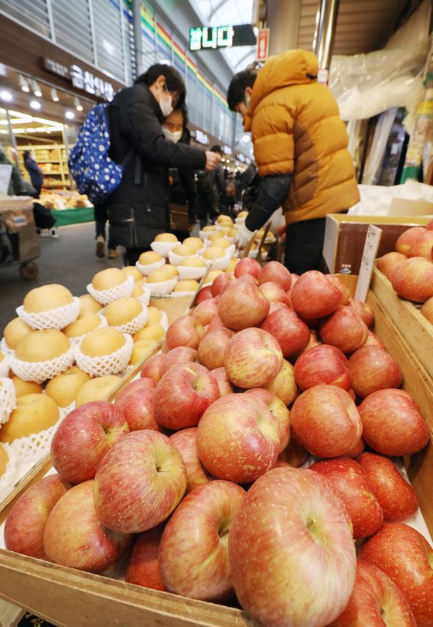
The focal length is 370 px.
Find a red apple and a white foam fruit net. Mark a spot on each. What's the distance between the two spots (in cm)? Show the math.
Red apple: pixel (201, 543), depth ≈ 29.4 cm
White foam fruit net: pixel (52, 316), depth ≈ 62.0 cm
Difference in the image plane ≈ 31.5 cm
Depth difference = 62.0 − 29.4 = 32.6 cm
Straight-line distance = √(difference in the image plane² + depth difference²) = √(31.5² + 32.6²) = 45.3 cm
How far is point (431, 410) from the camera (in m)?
0.392
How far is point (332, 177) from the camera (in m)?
0.879
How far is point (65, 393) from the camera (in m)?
0.577
